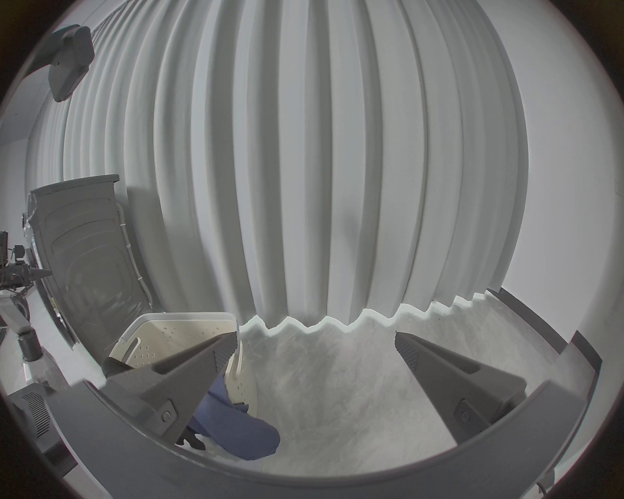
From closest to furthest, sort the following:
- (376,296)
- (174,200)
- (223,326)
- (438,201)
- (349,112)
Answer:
(223,326)
(349,112)
(174,200)
(438,201)
(376,296)

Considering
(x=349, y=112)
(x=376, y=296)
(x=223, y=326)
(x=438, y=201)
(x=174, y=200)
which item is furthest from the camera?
(x=376, y=296)

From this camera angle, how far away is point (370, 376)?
0.567m

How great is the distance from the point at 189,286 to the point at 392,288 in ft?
3.316

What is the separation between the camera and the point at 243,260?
0.758 m

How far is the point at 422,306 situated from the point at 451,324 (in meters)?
0.217

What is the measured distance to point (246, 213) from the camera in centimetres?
63.1

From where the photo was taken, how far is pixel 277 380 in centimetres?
56.3

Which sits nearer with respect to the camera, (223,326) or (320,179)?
(223,326)

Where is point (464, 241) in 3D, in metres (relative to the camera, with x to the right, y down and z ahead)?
(0.815, -0.040, 0.716)

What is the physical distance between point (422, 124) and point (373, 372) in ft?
3.335

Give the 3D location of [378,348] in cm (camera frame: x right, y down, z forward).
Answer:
(30.9, 46.4, 69.7)

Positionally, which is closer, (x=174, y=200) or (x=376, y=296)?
(x=174, y=200)

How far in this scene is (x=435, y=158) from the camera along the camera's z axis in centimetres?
60.1

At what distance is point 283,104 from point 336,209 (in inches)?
18.63

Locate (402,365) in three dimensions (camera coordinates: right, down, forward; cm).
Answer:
(39.0, 50.5, 59.1)

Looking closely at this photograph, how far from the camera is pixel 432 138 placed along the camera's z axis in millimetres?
573

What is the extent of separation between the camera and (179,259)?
66.5 cm

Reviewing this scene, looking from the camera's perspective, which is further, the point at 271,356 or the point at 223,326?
the point at 271,356

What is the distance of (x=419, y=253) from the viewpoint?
779mm

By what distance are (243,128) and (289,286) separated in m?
0.695

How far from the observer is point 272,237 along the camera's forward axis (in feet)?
2.244

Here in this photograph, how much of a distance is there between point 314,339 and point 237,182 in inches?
31.21
